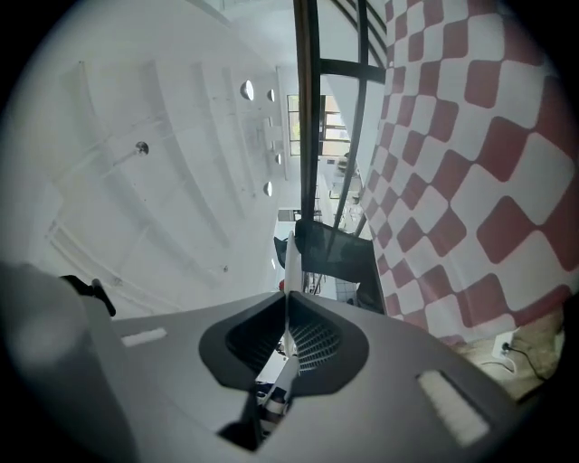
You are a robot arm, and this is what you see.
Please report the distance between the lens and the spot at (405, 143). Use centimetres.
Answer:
28.3 centimetres
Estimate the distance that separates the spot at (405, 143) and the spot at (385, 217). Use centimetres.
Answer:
24.7 centimetres
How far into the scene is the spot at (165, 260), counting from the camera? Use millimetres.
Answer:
2237 millimetres
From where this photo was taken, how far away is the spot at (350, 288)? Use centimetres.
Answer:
100.9 centimetres
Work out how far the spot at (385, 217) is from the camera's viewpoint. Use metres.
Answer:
0.424 metres
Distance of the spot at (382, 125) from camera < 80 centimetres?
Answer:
yes
